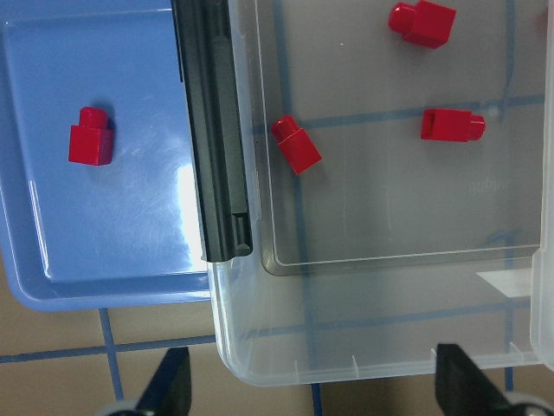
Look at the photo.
Operator: I'm checking: the point at <336, 167> further than 600 mm from the camera?
Robot: No
Operator: Give me the depth of the point at <265, 176>.
Robot: ~443 mm
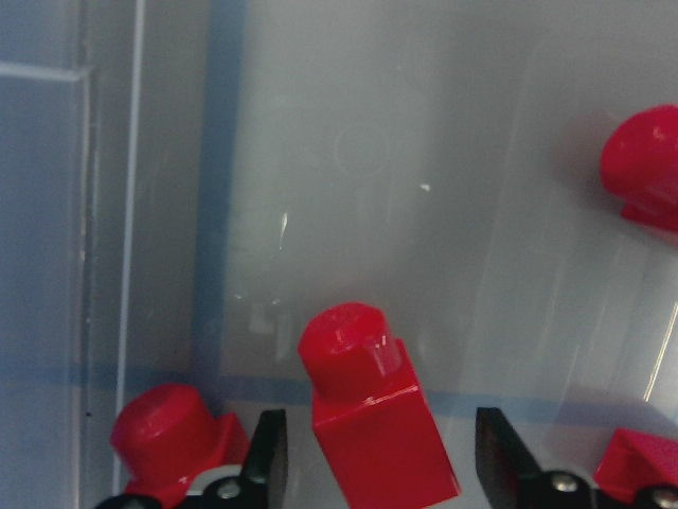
Operator: I'm checking: the point at <323, 21> further than 66 mm from the camera?
Robot: Yes
Operator: Give me the depth of the point at <349, 378>.
Robot: ~131 mm
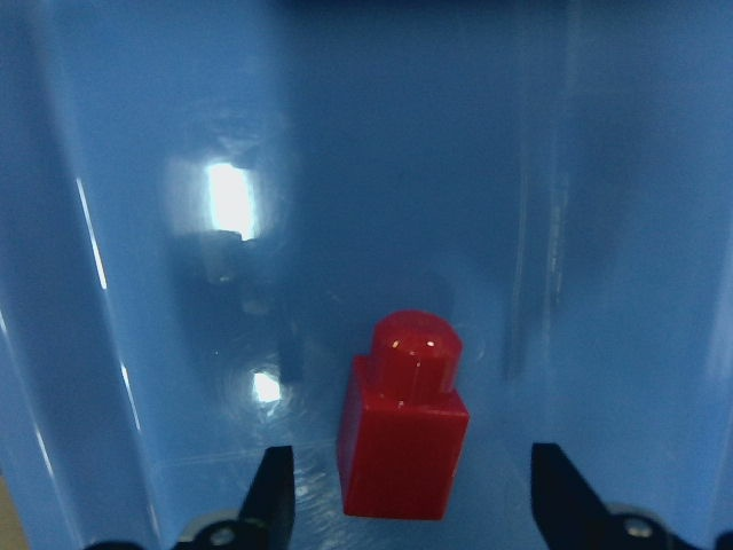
Operator: I'm checking: the point at <16, 421> further than 59 mm from the camera?
Robot: Yes
Operator: Give me the depth of the point at <190, 363>.
Robot: ~172 mm
